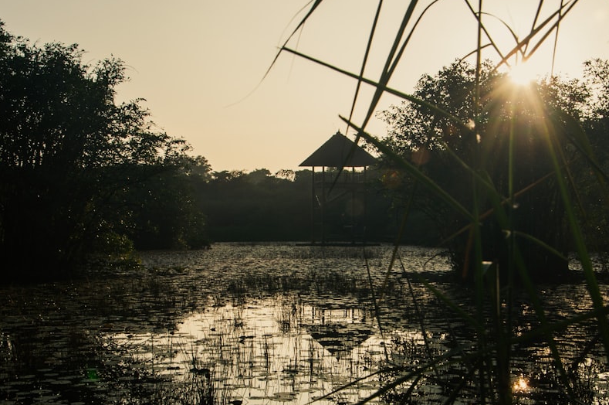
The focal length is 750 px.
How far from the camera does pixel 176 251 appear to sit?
107ft

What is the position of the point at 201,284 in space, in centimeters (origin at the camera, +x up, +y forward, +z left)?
(-164, 1508, 208)

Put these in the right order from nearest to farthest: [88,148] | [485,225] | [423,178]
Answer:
1. [423,178]
2. [485,225]
3. [88,148]

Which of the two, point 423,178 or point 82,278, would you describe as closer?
point 423,178

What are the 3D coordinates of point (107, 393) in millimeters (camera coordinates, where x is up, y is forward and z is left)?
(-1386, 5410, 1428)

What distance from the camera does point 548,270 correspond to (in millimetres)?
14256

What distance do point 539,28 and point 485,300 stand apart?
10245 mm

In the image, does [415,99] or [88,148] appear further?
[88,148]

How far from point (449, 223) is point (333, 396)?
8.77 metres

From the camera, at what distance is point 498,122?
141 centimetres

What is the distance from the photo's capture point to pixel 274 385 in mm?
5644

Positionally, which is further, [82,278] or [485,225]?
[82,278]

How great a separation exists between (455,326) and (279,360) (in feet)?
9.61

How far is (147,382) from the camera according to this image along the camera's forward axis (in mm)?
5769

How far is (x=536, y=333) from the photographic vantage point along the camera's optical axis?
1.23 meters

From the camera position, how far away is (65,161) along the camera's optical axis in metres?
15.3

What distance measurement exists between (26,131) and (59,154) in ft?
2.58

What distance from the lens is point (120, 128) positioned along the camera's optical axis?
1598 centimetres

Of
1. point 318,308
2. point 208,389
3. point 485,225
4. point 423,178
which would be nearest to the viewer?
point 423,178

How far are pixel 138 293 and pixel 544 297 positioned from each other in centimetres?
683

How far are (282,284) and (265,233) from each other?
31574 millimetres

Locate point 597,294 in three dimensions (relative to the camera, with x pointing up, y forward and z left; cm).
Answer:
(-14, 114, -45)

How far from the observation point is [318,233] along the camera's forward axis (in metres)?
45.5
